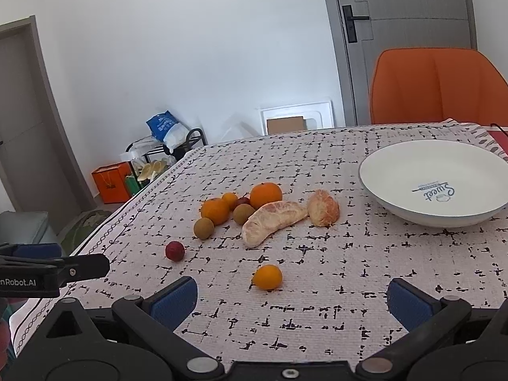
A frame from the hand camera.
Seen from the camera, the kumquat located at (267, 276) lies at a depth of 269 mm.
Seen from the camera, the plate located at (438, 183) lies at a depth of 368 mm.
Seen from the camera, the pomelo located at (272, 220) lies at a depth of 355 mm.
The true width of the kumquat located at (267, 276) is 26 mm.
